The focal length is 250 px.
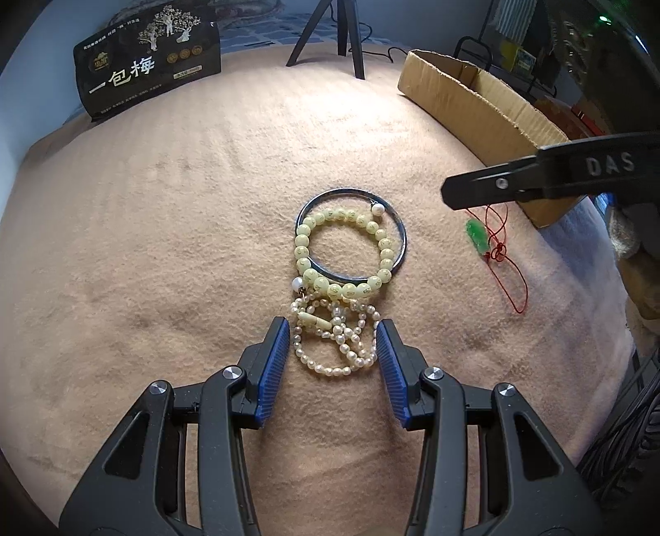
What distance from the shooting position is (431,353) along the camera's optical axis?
12.4 centimetres

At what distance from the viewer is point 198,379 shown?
0.11 meters

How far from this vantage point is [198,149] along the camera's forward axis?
188 mm

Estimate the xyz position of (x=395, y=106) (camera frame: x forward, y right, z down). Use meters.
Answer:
(0.255, 0.077, -0.182)

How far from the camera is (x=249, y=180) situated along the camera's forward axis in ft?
0.56

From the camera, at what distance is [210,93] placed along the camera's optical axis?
24.8cm

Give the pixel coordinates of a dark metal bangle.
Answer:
[402, 234]

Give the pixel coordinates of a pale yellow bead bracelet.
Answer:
(344, 251)

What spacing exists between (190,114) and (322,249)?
0.23 metres

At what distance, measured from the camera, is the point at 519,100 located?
24.1 cm

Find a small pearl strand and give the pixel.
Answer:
[334,342]

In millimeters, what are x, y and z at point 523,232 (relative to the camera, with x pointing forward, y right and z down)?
(178, 171, -25)

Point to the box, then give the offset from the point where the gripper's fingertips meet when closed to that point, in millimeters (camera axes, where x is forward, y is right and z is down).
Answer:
[474,107], offset (53, 139, -182)

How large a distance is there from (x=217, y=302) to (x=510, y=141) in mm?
261

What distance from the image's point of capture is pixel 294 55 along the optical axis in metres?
0.31

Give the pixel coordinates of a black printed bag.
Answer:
(144, 74)

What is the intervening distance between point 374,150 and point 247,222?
12.3cm

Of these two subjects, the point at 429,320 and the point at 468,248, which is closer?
the point at 429,320

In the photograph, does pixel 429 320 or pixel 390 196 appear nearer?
pixel 429 320

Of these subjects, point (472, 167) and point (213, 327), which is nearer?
point (213, 327)

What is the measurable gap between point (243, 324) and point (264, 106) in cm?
22.6

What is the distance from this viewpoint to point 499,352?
0.13 m
